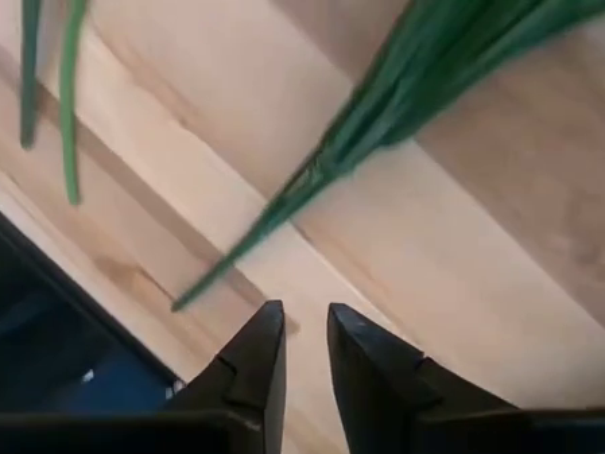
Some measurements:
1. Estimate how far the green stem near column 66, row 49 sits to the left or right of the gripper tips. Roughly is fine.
left 9 cm
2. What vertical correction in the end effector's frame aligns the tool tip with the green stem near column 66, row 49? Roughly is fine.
up 7 cm
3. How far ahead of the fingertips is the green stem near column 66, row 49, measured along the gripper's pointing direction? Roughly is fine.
roughly 8 cm
